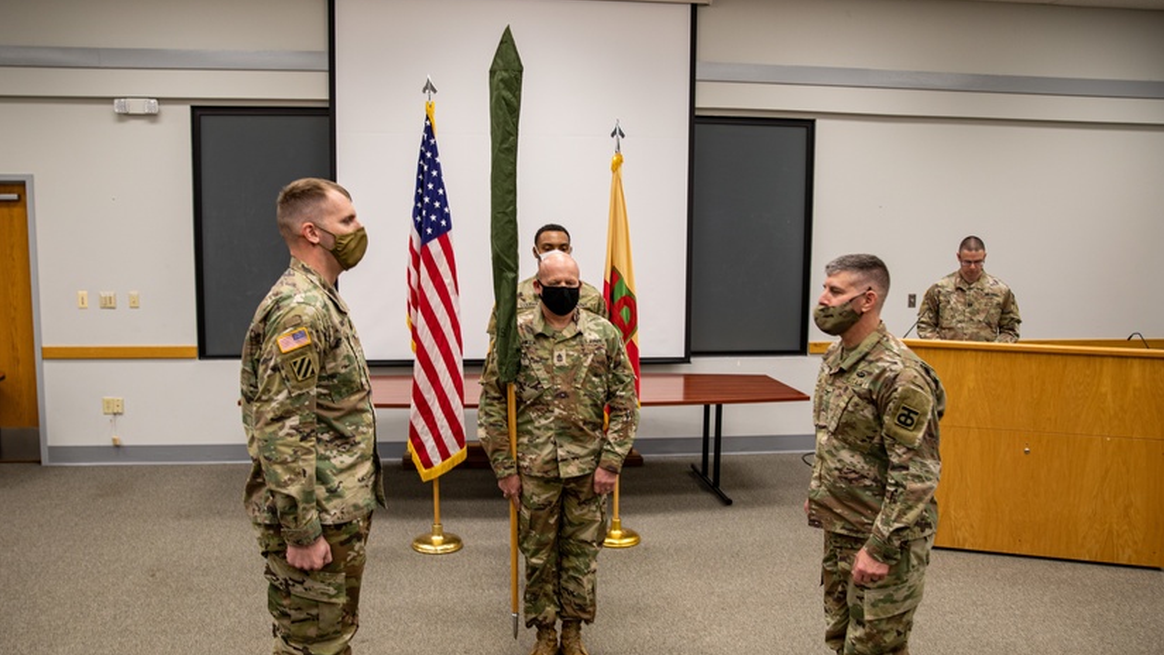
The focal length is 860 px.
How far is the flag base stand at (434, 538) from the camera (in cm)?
446.1
